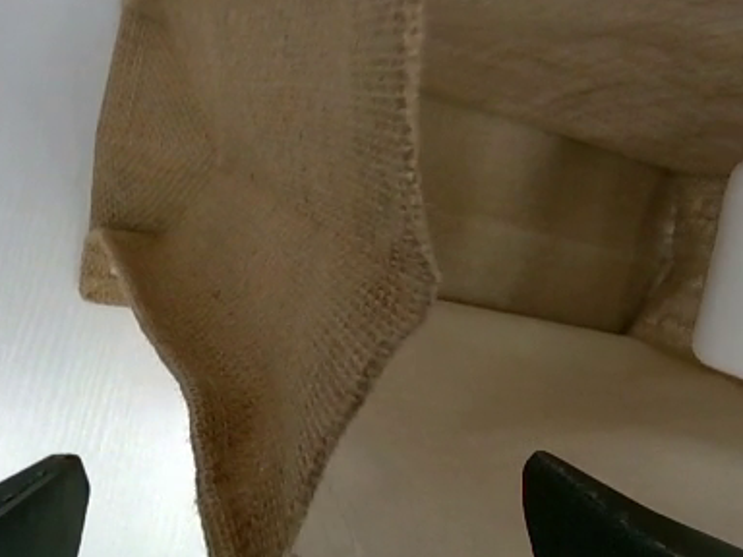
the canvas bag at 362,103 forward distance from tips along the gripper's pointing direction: 41 mm
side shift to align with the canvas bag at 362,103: 11 mm to the right
